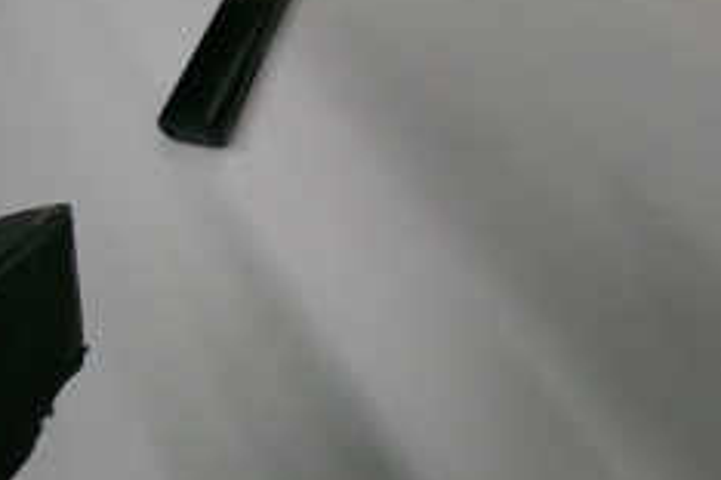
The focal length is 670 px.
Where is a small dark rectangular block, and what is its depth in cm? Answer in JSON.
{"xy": [201, 112], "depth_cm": 17.0}
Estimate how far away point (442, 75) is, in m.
0.18
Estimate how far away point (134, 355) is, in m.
0.15
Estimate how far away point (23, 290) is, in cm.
7.2
